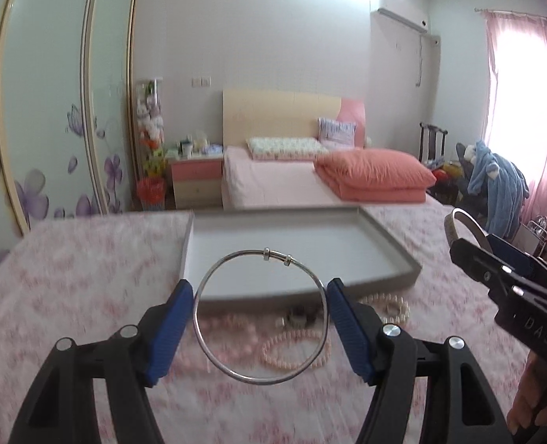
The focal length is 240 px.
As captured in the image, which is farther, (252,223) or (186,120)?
(186,120)

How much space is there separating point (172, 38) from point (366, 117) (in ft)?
7.097

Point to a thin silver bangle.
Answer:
(261, 377)

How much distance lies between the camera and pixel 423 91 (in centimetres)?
236.6

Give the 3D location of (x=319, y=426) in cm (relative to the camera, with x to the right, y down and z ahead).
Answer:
(4.3, 17.5, 14.9)

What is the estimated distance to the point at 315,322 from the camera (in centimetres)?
25.7

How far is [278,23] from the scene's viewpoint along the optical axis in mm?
1732

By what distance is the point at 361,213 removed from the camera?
0.458 m

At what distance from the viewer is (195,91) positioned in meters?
1.902

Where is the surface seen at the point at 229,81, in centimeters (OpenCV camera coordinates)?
(-38.8, -129.6, 193.0)

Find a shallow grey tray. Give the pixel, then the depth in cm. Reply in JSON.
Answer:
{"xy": [399, 256], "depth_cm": 34.6}

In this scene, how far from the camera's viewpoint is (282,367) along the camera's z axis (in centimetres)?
20.4

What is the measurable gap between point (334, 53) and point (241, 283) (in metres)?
2.555

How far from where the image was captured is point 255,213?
432mm

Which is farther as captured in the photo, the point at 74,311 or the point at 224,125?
the point at 224,125

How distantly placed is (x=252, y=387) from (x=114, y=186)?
6.072 feet

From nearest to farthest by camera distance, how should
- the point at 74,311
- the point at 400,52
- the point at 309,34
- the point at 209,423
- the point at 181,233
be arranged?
the point at 209,423 → the point at 74,311 → the point at 181,233 → the point at 309,34 → the point at 400,52

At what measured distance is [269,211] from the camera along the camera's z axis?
43.7cm

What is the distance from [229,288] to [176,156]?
1.862m
